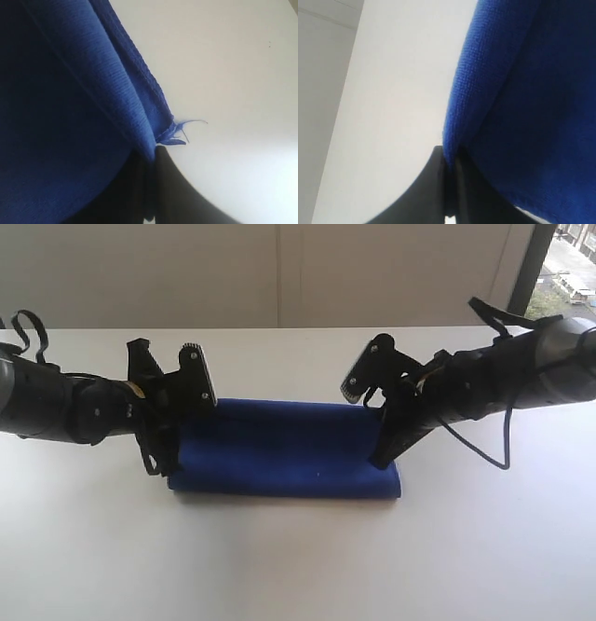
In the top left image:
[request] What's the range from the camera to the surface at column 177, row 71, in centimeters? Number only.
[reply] 20.8
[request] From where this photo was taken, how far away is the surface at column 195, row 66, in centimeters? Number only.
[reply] 21.9
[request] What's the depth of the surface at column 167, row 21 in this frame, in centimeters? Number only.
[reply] 21.6
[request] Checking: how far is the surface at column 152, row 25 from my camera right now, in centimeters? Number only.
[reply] 20.7
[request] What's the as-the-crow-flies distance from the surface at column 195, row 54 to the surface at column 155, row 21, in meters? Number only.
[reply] 0.049
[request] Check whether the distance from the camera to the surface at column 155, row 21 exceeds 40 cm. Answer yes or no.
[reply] no
